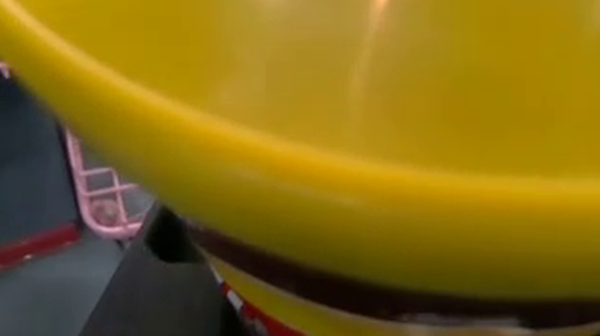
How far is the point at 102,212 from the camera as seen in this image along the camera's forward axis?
104.6cm

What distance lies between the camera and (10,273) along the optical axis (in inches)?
43.83

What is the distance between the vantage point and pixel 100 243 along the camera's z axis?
3.768 feet

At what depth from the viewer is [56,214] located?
1.05 meters

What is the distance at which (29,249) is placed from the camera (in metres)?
1.06

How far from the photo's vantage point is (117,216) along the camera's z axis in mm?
1047
